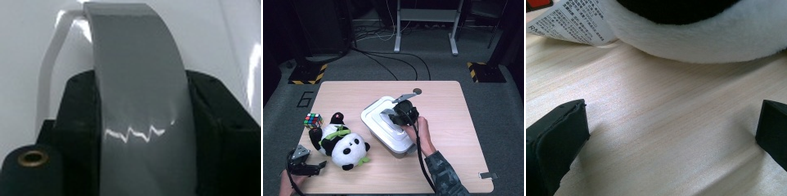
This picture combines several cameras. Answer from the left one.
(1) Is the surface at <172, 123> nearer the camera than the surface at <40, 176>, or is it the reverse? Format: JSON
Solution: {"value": "surface at <40, 176>"}
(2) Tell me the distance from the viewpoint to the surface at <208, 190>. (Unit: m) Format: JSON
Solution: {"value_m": 0.083}
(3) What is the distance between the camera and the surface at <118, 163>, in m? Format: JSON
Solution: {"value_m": 0.084}
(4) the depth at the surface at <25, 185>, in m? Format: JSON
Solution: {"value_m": 0.063}
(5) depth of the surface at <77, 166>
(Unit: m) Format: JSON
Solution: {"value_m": 0.077}
